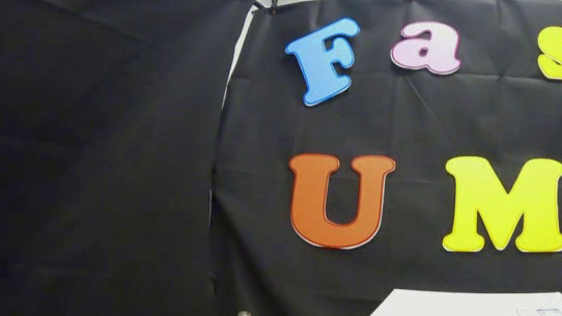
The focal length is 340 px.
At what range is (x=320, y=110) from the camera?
1014 millimetres

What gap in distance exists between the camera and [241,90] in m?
1.157

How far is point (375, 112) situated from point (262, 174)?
15.87 inches

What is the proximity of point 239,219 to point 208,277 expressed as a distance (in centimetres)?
23.7

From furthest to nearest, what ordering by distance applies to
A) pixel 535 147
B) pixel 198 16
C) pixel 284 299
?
pixel 198 16, pixel 284 299, pixel 535 147

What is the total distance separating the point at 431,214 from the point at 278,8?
1.036 metres

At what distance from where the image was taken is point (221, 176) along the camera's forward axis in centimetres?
109.7

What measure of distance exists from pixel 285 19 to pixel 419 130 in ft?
2.384

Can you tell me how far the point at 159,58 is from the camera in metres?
0.960

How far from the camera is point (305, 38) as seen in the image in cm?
111.4

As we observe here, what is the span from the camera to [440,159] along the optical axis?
80.0 cm

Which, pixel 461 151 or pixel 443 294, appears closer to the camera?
pixel 443 294

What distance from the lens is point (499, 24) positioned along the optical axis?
0.831m

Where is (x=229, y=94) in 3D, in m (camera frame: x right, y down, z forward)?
(-0.196, -0.251, 1.170)

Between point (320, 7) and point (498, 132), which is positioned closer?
point (498, 132)

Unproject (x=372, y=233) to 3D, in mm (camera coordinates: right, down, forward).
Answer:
(235, 226, 825)

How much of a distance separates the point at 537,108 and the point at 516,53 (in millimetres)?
227

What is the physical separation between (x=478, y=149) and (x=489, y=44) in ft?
1.359

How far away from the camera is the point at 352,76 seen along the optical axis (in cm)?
100.2

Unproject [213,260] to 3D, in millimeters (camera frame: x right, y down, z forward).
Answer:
(-241, 356, 1024)

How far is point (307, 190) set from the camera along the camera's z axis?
37.32 inches

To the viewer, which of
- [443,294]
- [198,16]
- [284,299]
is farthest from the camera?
[198,16]
